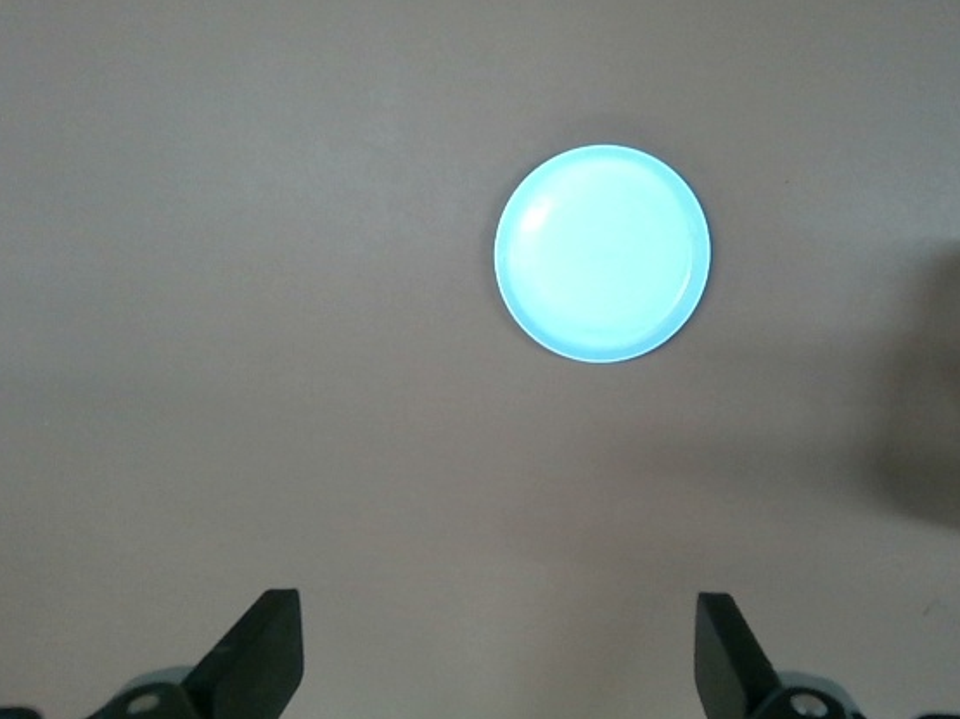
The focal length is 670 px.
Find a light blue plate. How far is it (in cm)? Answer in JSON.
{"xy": [601, 235], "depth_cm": 58.8}
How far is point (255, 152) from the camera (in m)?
0.60
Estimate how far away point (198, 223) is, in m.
0.62
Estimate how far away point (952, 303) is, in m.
0.58
